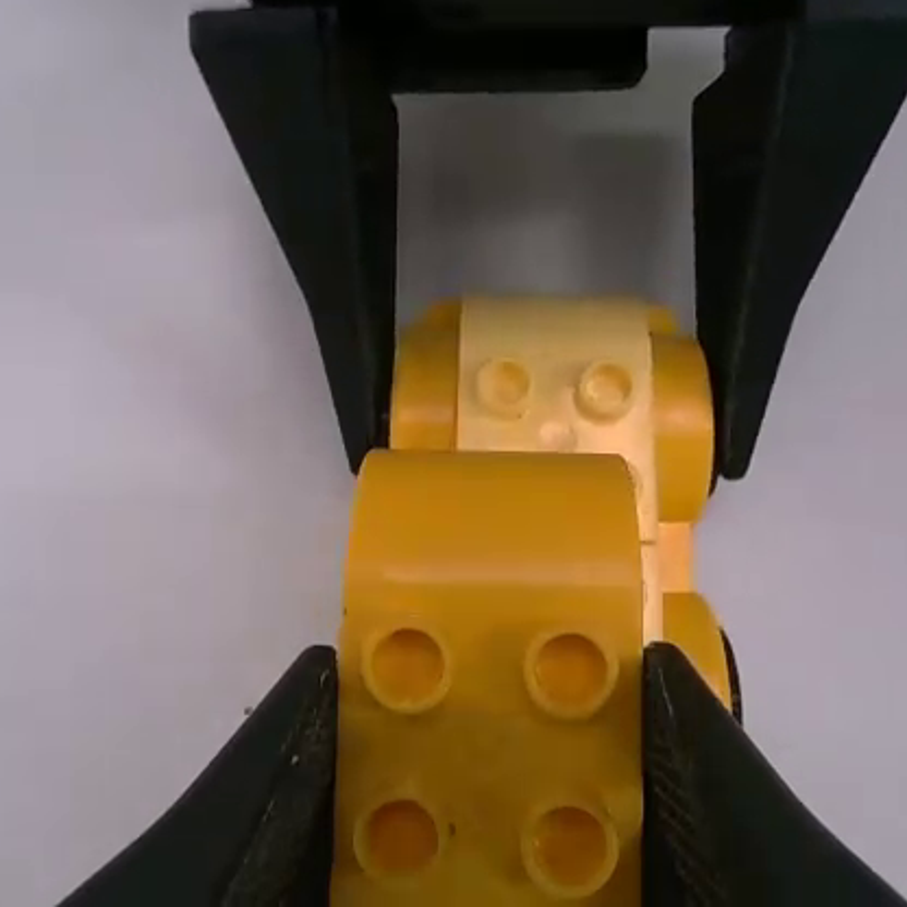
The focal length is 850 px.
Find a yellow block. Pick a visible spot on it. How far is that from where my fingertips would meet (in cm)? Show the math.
Where the fingertips would meet: pixel (476, 700), depth ≈ 9.5 cm
Yellow block: pixel (489, 646), depth ≈ 8.6 cm
Forward = object depth - fingertip depth = 8.6 - 9.5 = -0.9 cm
Right of the fingertips ≈ 0.1 cm
Down from the fingertips ≈ -0.9 cm
Total distance = √(forward² + right² + down²) = √((-0.9)² + 0.1² + (-0.9)²) = 1.3 cm
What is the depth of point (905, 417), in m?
0.175
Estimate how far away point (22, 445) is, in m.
0.174
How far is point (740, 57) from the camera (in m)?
0.136
